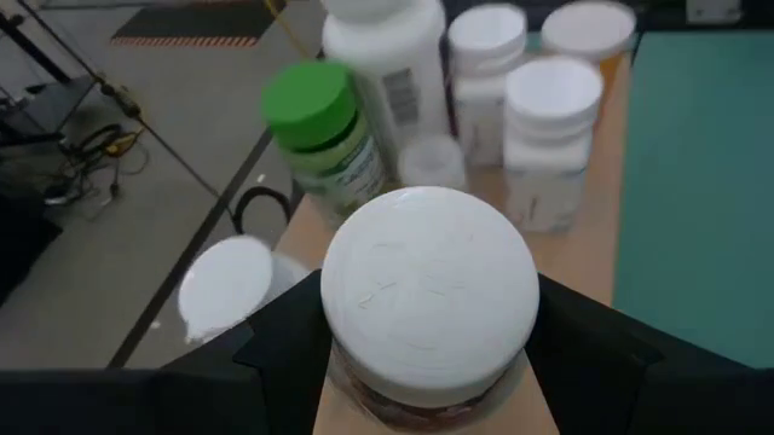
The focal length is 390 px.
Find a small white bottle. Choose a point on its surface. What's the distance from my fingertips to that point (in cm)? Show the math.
Where the fingertips would meet: pixel (426, 289), depth: about 11.0 cm
Small white bottle: pixel (554, 85), depth: about 16.4 cm
Ahead = object depth - fingertip depth = 16.4 - 11.0 = 5.4 cm
Right of the fingertips: about 5.9 cm
Down from the fingertips: about -7.6 cm
Distance = sqrt(ahead^2 + right^2 + down^2) = sqrt(5.4^2 + 5.9^2 + (-7.6)^2) = 11.0 cm
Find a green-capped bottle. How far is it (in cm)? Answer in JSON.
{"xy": [318, 125], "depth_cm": 17.4}
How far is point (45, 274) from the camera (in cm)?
181.1
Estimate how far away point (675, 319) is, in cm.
30.8
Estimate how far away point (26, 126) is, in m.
2.298
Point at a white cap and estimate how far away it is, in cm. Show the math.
Pixel: (431, 295)
Opposite edges: (383, 196), (481, 393)
Apparent span = sqrt((481 - 383)^2 + (393 - 196)^2) = 220 px
Actual span: about 4.9 cm
Depth = focal length * actual span / apparent span = 390 * 4.9 / 220 = 8.7 cm
